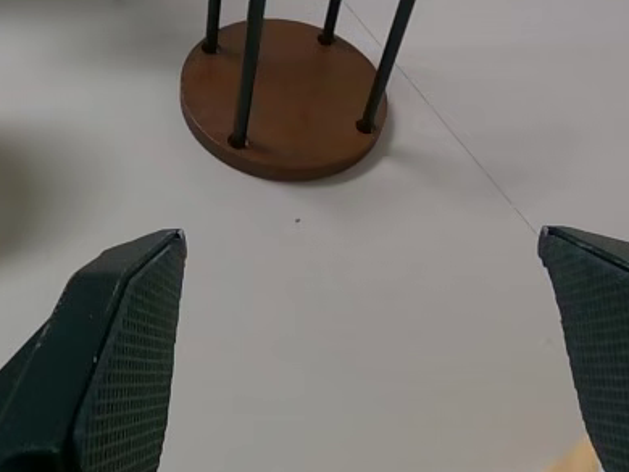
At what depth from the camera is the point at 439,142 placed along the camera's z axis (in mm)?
325

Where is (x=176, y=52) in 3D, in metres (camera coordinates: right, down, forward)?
(-0.071, -0.095, 0.321)

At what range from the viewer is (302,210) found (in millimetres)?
288

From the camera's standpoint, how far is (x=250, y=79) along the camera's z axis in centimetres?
26.0

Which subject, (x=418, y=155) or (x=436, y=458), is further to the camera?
(x=418, y=155)

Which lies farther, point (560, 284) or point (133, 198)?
point (133, 198)

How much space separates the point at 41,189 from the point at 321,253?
12.3 cm

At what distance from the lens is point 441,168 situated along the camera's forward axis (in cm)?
31.6

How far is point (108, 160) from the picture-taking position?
280mm

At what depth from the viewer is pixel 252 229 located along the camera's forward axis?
27.8 cm

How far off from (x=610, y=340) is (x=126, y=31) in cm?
29.8

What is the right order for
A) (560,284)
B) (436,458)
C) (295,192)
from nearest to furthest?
(560,284) → (436,458) → (295,192)

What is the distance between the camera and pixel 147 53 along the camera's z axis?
1.037ft

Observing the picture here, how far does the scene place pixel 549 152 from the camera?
336mm

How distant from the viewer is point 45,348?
0.067 m

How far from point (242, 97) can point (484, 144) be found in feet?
0.444

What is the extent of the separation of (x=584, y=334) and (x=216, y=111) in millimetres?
234

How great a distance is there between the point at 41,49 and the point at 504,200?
0.789ft

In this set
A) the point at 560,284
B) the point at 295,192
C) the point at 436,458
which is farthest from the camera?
the point at 295,192

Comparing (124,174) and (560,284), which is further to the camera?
(124,174)

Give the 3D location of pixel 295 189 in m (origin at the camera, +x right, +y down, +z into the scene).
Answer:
(-0.009, -0.022, 0.293)

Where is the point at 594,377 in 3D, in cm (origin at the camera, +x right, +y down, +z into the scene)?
(3.8, 1.9, 9.0)

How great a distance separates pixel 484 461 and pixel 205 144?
6.94 inches
